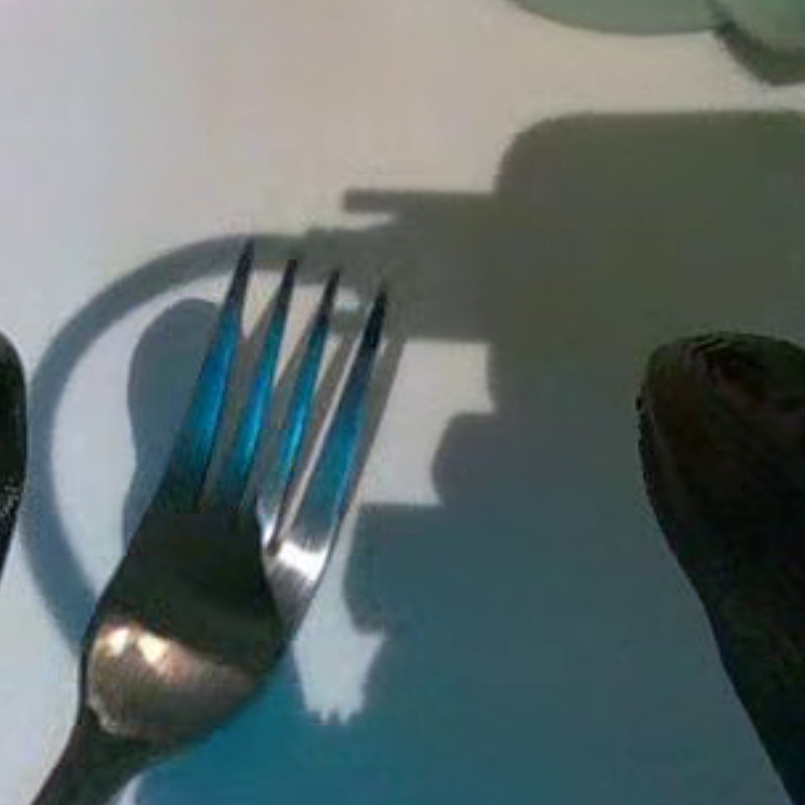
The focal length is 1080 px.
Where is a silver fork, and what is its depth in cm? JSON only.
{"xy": [210, 591], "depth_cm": 14.2}
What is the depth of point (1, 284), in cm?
17.7
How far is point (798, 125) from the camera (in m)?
0.166
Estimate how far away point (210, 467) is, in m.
0.154
